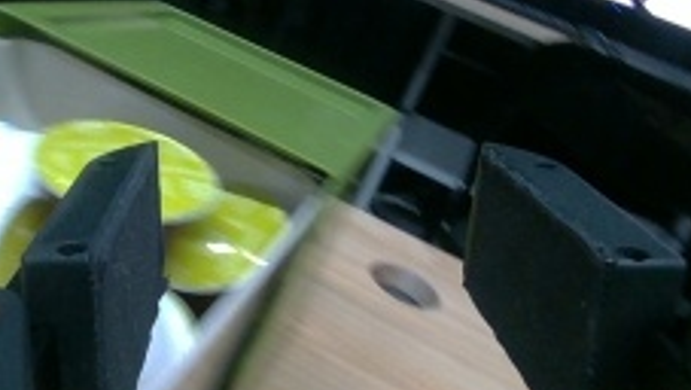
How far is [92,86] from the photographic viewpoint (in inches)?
8.88

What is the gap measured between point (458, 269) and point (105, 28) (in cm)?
33.8

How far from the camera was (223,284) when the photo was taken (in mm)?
192

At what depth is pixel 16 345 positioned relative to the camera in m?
0.058

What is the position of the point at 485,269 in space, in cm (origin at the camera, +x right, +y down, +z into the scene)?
(2.0, 1.1, 10.0)

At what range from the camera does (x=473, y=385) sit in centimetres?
38.2

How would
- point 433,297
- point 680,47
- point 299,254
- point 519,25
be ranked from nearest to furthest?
point 299,254 → point 433,297 → point 519,25 → point 680,47

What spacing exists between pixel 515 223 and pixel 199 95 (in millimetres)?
151

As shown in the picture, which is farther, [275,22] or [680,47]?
[275,22]

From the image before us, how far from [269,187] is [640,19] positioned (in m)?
1.764

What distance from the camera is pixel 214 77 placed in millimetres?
258

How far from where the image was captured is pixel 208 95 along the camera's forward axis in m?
0.233

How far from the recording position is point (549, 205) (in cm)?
8.6

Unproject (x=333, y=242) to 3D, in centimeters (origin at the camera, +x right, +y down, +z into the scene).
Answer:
(-1.0, 3.2, 46.6)

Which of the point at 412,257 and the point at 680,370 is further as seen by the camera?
the point at 412,257

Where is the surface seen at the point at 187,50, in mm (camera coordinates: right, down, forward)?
(-69, -63, 279)

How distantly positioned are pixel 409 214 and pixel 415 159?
0.319 m

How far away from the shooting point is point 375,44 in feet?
6.274

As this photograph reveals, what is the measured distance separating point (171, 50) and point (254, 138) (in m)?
0.084

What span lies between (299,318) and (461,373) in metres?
0.097

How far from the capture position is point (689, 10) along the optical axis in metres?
1.731

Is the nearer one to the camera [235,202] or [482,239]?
[482,239]

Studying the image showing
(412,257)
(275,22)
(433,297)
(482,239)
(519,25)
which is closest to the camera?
(482,239)
